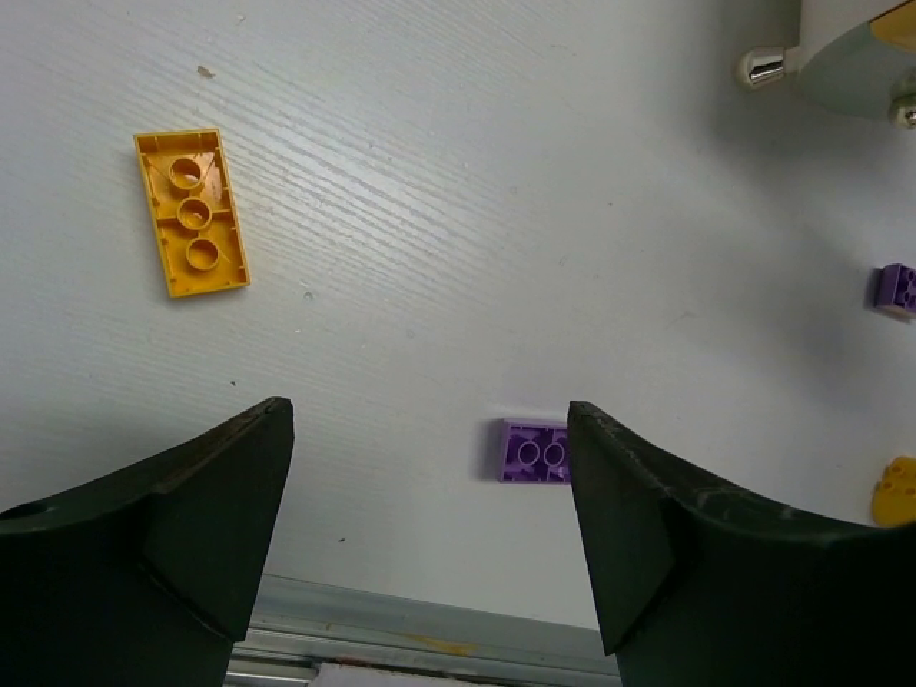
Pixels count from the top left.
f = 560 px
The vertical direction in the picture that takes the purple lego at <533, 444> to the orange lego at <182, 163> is up.
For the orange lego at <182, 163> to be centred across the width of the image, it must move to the right.
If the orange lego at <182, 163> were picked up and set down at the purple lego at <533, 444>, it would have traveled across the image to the right.
